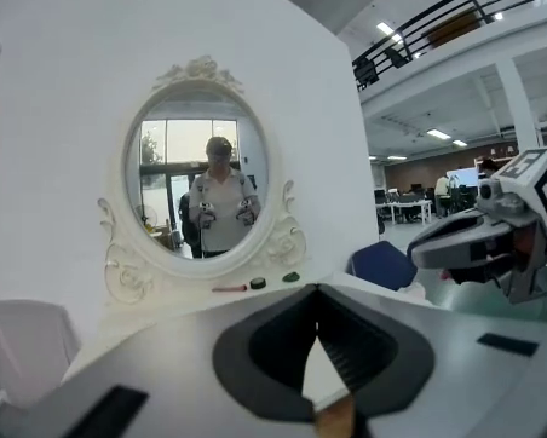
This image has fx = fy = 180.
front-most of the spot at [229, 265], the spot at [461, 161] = the spot at [229, 265]
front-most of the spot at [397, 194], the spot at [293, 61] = the spot at [293, 61]
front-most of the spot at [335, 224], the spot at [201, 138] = the spot at [201, 138]
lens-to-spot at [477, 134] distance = 2699 millimetres
